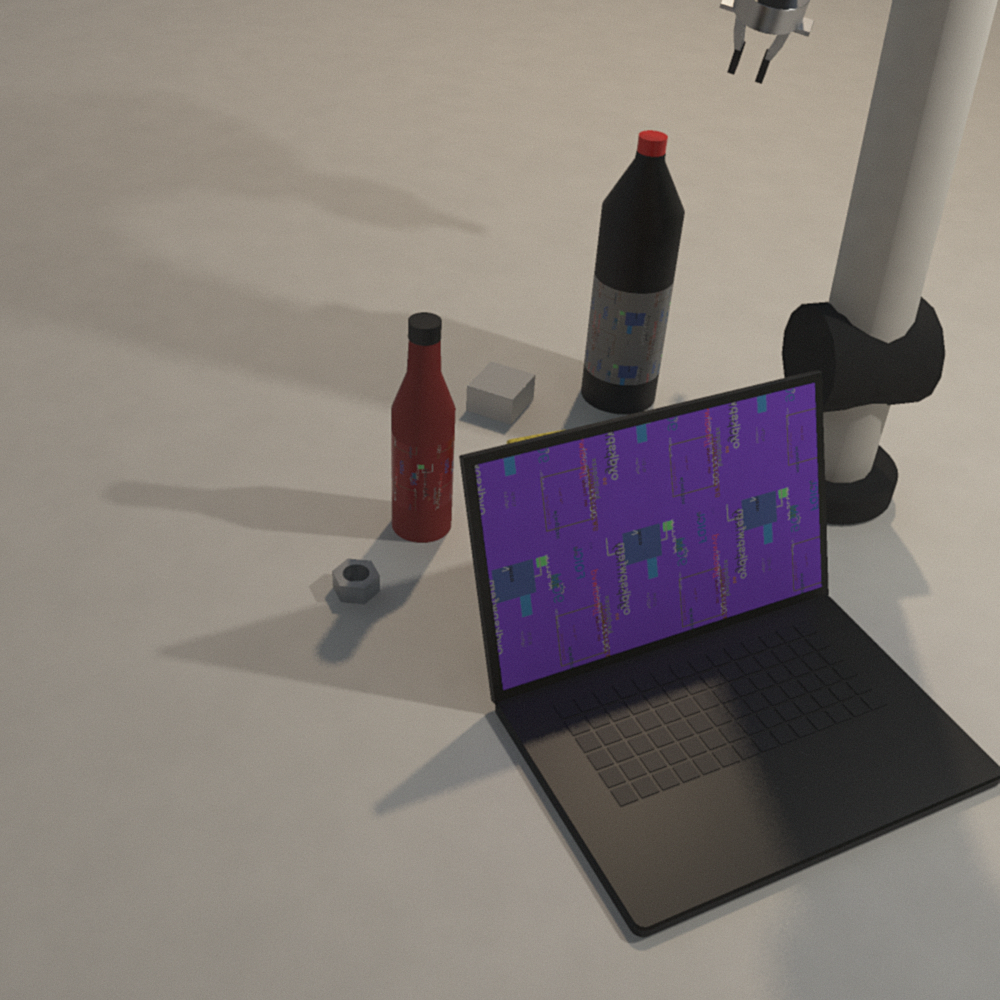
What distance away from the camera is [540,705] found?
98.2 centimetres

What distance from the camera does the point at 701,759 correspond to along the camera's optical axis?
94.5 cm

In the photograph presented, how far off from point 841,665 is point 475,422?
0.495 metres

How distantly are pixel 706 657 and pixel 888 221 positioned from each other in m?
0.420

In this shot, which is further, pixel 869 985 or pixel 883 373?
pixel 883 373

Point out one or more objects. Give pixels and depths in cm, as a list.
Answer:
- block [500,392]: 131.5 cm

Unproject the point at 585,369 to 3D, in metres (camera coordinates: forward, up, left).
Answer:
(1.356, 0.150, -0.098)

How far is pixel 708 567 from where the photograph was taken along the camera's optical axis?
1.043m

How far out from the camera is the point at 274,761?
93.7 centimetres

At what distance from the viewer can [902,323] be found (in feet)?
3.636

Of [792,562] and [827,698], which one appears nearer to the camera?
[827,698]

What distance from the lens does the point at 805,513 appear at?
3.530 ft

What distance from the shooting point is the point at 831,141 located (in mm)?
2070

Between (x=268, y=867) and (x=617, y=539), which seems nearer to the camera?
(x=268, y=867)

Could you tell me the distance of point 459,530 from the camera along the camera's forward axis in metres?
1.175

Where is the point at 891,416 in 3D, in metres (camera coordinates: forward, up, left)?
(1.381, 0.098, -0.458)

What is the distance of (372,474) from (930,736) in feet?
1.965

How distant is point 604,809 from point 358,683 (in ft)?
0.787
